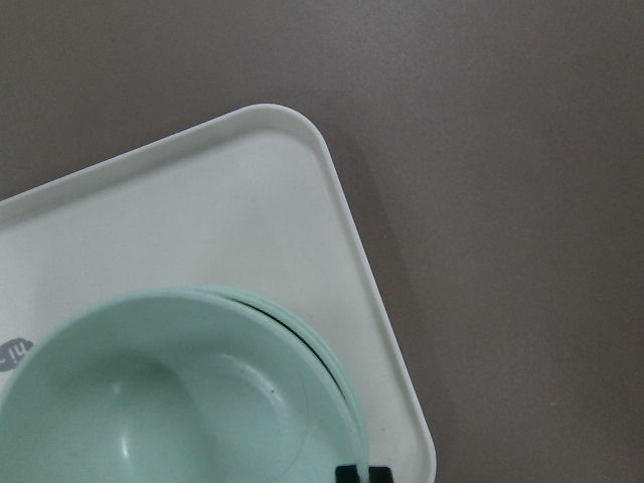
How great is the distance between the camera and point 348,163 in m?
0.25

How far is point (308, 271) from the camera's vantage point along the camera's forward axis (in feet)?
0.80

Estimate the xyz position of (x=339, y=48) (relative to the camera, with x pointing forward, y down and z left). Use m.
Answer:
(0.251, -0.103, -0.009)

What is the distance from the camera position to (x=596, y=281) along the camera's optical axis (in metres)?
0.23

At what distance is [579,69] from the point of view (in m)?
0.24

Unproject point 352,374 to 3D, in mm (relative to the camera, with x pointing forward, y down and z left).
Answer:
(239, 69, -15)

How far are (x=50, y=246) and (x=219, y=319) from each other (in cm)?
12.5

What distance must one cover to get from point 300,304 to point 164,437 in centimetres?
8.8

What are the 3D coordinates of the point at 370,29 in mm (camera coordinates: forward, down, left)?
(250, -113, -26)

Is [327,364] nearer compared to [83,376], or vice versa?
[83,376]

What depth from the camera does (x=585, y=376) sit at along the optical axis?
0.23m

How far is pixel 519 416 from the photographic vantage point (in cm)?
23.2

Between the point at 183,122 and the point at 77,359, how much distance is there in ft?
0.44

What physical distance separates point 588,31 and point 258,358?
23.3cm

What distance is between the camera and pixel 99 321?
18.9 cm

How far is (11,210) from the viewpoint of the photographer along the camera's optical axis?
0.843 feet

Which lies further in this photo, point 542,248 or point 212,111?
point 212,111

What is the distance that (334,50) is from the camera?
25.1 cm

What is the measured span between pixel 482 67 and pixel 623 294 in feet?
0.44

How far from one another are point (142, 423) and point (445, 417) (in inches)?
5.75

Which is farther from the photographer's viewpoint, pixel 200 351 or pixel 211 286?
pixel 211 286
